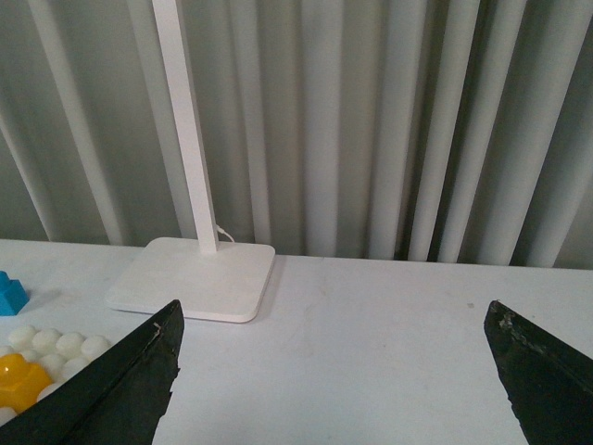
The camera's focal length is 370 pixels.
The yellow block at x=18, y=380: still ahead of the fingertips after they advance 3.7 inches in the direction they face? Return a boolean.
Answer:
True
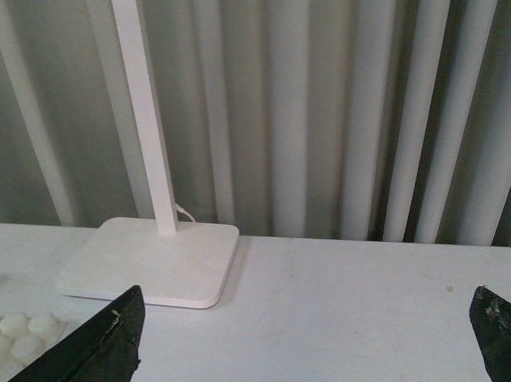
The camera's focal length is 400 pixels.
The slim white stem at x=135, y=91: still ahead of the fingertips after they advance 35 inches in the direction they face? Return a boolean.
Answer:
False
